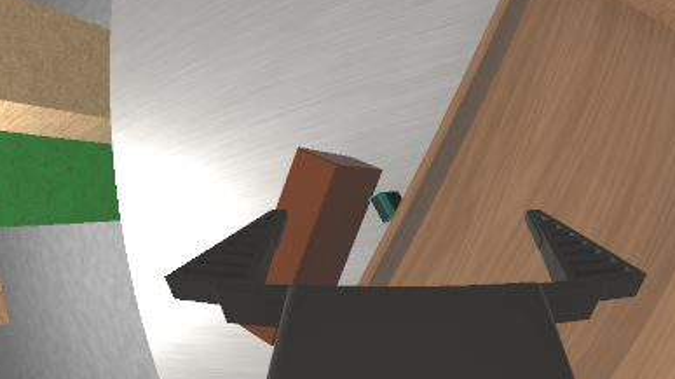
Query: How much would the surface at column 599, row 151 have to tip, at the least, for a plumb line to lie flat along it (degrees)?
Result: approx. 90 degrees
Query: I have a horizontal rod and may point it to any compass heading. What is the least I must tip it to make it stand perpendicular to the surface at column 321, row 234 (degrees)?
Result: approx. 0 degrees
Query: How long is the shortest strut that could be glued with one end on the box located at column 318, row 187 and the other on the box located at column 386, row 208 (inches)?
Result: approx. 0.4 inches
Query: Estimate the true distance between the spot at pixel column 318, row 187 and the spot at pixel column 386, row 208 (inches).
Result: approx. 1.7 inches
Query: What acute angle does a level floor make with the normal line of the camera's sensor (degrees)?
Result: approx. 68 degrees
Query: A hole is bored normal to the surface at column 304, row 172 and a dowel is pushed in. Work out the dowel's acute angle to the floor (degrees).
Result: approx. 90 degrees
